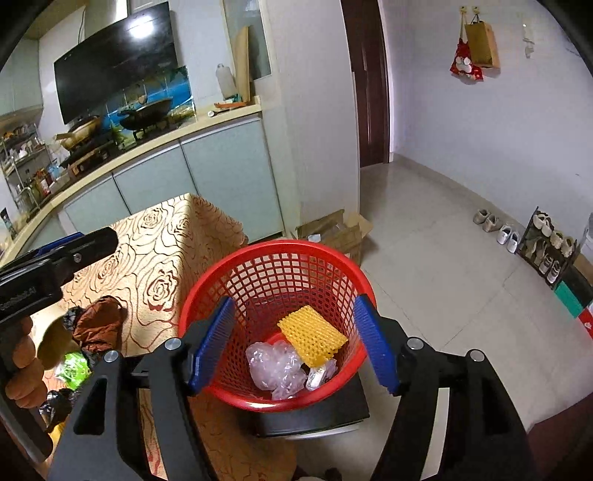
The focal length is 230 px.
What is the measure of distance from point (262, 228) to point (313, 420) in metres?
1.105

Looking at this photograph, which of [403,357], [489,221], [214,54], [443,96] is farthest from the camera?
[443,96]

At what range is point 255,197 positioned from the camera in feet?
3.780

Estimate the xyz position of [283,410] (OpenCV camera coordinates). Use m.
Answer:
(-0.009, 0.129, 0.142)

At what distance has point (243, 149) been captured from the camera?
0.980 metres

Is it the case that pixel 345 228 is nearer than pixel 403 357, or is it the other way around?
pixel 403 357

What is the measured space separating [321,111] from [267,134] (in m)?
0.306

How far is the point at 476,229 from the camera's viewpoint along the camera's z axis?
1.166m

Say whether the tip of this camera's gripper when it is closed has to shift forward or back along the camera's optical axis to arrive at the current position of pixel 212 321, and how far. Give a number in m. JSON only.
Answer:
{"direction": "back", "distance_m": 0.040}

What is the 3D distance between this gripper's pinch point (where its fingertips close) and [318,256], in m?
0.157

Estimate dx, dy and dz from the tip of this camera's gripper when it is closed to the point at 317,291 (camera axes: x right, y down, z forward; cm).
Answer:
(3.1, 3.2, 18.8)

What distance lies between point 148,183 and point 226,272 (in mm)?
881

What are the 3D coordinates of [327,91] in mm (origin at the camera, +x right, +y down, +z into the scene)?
(124, -561, 704)

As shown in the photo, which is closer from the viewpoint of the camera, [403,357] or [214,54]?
[403,357]

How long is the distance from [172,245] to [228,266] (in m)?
0.111

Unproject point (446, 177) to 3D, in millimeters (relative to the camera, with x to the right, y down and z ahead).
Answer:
(1282, -556, 1564)

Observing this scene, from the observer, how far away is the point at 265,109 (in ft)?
2.760

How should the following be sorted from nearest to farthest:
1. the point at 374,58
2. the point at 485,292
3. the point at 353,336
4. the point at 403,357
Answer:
the point at 403,357 < the point at 353,336 < the point at 485,292 < the point at 374,58

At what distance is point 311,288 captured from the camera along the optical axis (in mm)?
323

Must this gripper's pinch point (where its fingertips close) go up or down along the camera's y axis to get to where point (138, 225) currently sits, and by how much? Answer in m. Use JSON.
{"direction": "up", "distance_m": 0.073}

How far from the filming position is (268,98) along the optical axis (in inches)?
29.94

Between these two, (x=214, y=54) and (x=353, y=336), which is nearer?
(x=353, y=336)

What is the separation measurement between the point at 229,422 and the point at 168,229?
0.323m

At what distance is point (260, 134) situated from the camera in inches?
38.10

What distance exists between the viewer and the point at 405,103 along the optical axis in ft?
5.216

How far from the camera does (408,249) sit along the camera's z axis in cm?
115.6

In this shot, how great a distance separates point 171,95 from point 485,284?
213.3 cm
